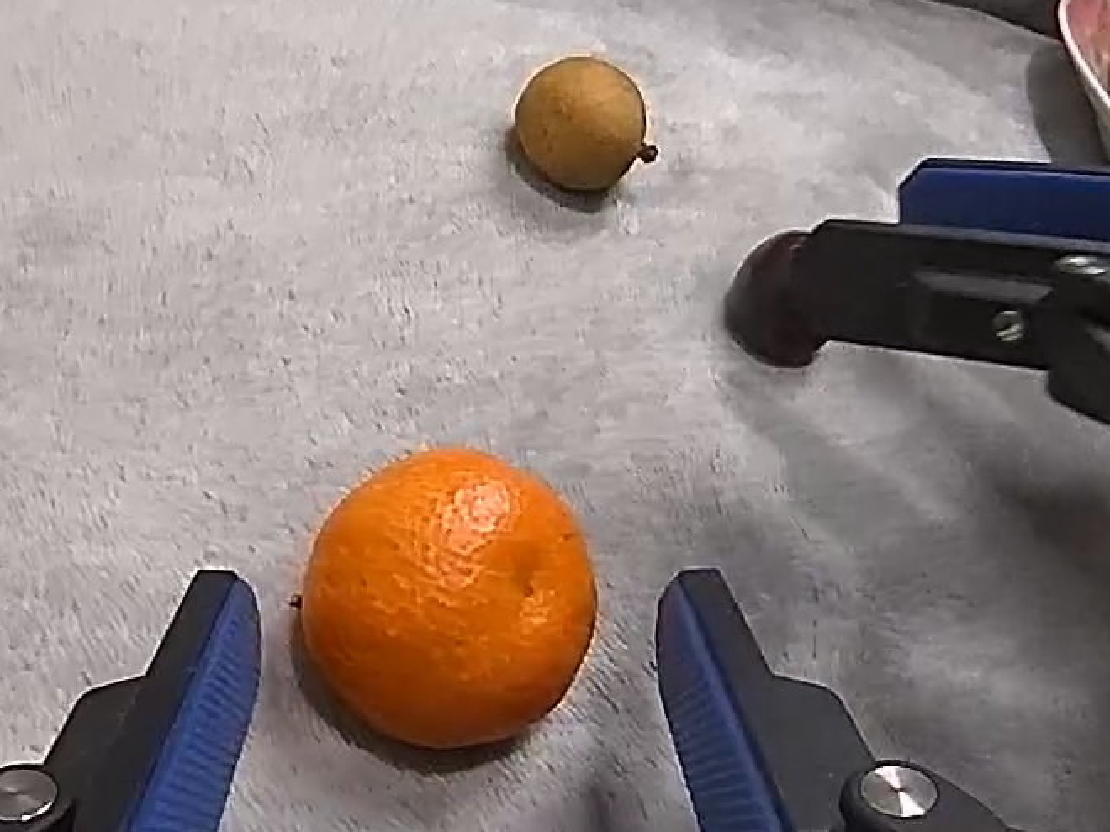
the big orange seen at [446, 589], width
0.036 metres
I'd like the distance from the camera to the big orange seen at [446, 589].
0.115 metres
